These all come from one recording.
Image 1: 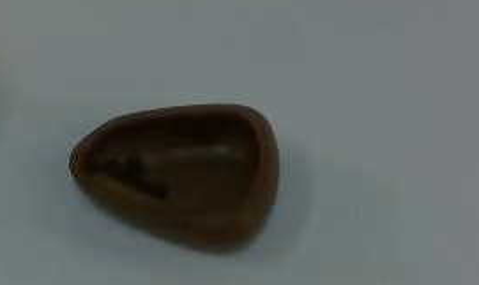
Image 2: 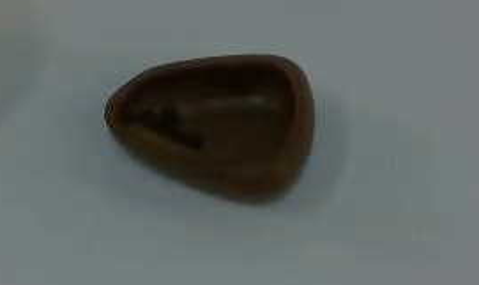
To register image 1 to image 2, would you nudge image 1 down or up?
Up.
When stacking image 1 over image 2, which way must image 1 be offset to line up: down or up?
Up.
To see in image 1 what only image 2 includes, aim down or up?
Down.
